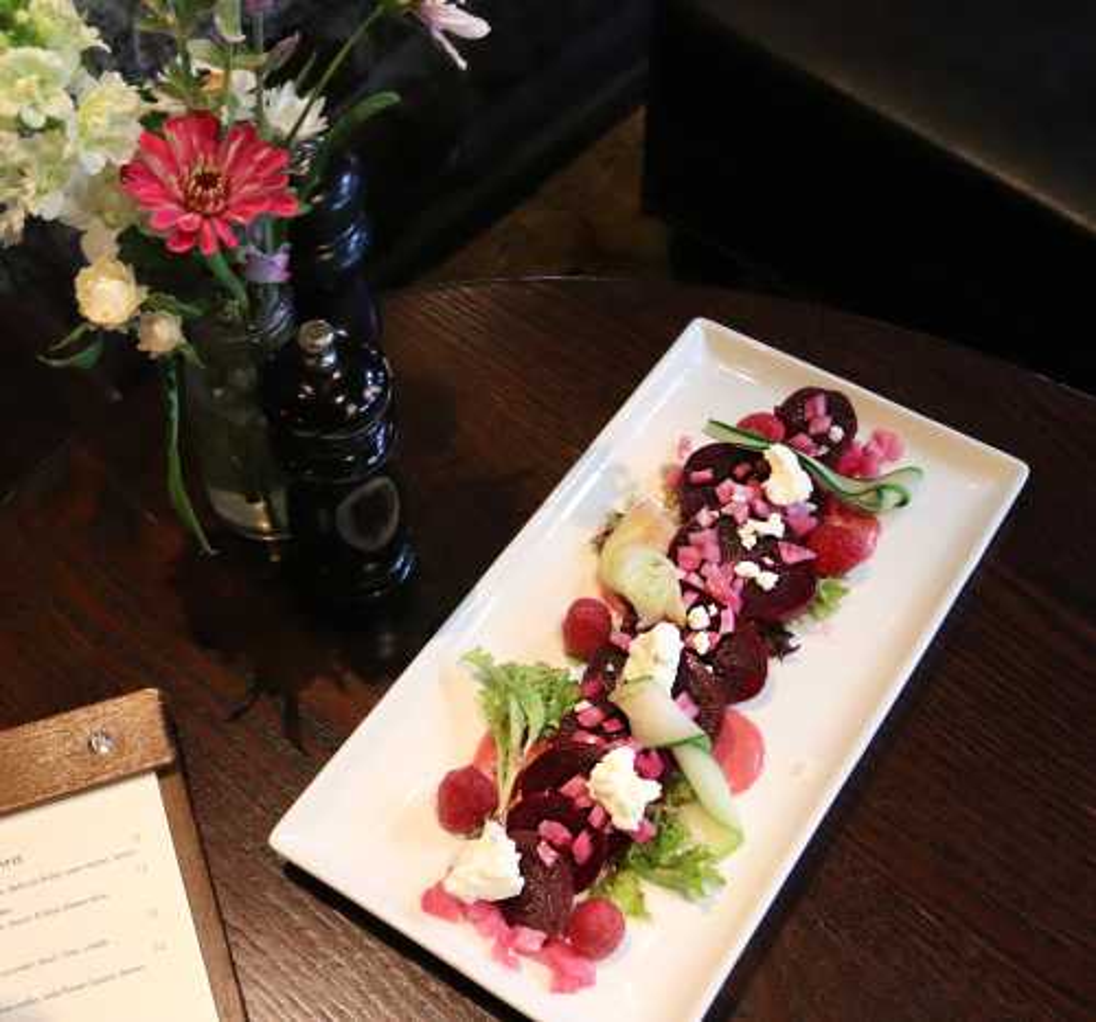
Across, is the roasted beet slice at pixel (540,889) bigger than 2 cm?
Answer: yes
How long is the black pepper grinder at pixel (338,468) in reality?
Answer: 10.9 cm
